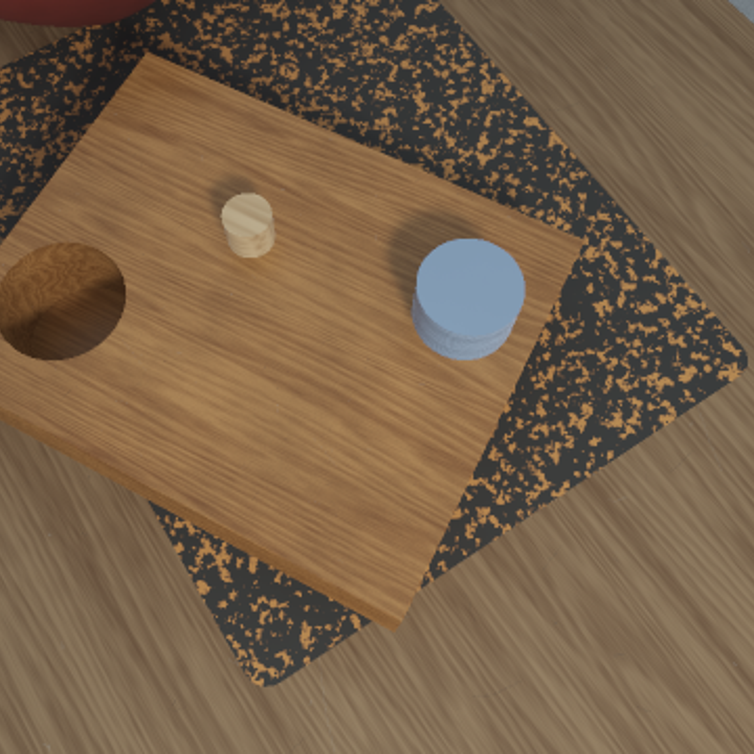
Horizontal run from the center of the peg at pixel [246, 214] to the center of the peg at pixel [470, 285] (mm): 89 mm
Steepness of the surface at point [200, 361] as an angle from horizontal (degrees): 0 degrees
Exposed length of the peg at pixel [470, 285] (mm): 23 mm
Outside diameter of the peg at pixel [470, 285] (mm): 39 mm
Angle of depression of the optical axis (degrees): 69 degrees
